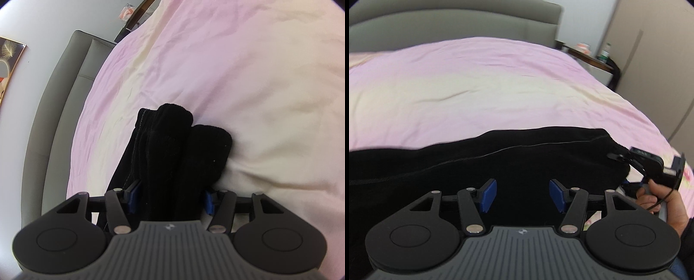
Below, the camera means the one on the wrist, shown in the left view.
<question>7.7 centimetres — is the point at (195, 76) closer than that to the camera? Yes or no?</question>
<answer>No.</answer>
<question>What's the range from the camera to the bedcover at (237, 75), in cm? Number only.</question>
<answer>13.3</answer>
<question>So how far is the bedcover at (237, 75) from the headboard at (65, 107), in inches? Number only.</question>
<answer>43.8</answer>
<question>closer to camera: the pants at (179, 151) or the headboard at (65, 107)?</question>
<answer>pants</answer>
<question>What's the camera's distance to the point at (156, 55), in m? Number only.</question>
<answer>0.296</answer>
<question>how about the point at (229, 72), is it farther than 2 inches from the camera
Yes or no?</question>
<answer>Yes.</answer>
